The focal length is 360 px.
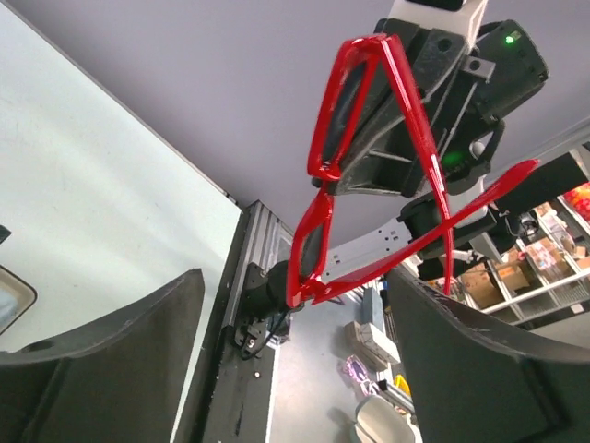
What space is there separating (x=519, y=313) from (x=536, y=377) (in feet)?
15.352

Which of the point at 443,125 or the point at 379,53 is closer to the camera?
the point at 379,53

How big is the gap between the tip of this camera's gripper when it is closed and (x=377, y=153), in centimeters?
10.3

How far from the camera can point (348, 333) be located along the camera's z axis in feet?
3.068

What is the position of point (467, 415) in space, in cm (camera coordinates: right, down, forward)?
(3.7, 4.1, 7.7)

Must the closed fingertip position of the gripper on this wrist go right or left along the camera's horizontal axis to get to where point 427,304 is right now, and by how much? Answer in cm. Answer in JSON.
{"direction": "right", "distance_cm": 3.8}

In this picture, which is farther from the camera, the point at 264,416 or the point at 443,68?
the point at 264,416

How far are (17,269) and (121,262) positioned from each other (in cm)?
13.3

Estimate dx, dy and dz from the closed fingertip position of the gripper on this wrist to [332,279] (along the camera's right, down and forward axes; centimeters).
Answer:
(5.9, 7.5, 46.0)

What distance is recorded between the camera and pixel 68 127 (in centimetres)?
58.7

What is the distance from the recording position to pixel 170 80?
29.15 inches

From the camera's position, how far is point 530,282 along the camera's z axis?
390.9 cm

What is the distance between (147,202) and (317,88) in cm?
40.5

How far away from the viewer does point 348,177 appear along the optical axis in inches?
7.75

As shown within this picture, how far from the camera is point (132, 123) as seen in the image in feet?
2.336

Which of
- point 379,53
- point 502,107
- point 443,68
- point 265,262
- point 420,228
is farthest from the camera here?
point 265,262

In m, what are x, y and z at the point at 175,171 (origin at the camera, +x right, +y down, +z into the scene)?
(-0.253, -0.109, 0.742)

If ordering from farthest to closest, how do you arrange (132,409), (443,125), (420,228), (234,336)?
(234,336) → (420,228) → (443,125) → (132,409)

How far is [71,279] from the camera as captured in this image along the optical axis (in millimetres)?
470

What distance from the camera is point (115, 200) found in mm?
588

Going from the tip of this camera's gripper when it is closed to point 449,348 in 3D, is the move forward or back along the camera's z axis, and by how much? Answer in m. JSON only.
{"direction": "back", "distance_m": 0.064}

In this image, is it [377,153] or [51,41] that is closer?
[377,153]

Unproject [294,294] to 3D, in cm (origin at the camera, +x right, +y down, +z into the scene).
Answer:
(-0.2, 4.0, 20.5)

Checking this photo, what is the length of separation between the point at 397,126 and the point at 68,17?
0.742 metres

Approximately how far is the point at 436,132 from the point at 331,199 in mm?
105

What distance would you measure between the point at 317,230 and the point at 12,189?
1.573 feet

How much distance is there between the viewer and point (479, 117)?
0.310 m
